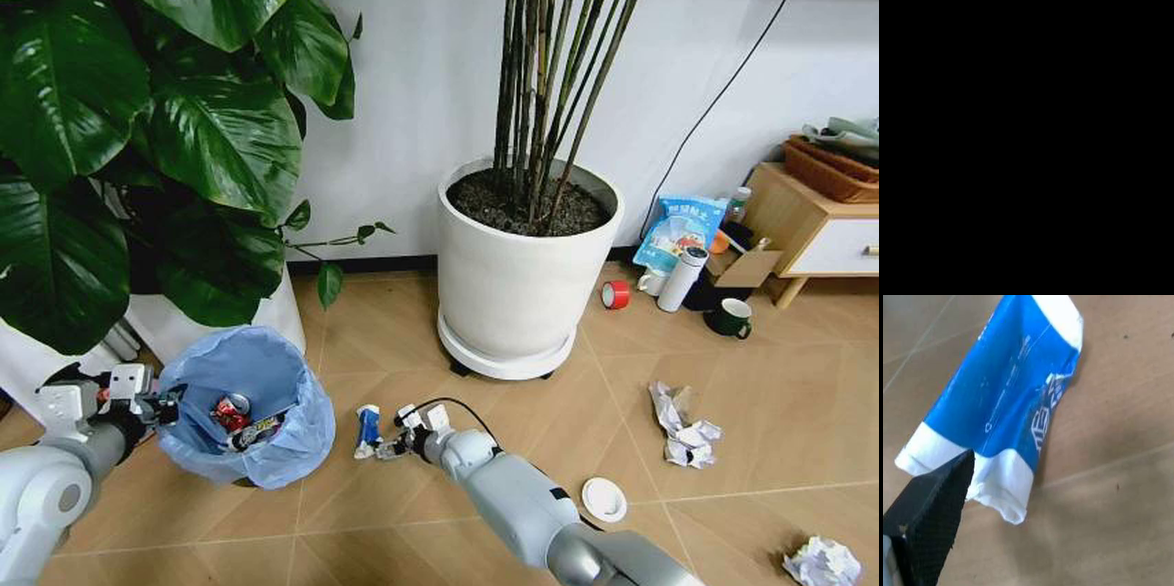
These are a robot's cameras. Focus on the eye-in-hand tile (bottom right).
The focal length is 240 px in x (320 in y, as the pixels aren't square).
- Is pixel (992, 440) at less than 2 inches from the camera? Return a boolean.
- False
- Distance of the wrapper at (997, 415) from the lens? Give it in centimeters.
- 14.8 centimeters
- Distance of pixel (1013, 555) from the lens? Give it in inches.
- 5.8 inches
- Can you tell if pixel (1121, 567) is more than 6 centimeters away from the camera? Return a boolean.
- True
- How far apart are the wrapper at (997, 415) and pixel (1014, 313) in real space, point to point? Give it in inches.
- 1.8 inches
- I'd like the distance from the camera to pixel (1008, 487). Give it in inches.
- 5.3 inches
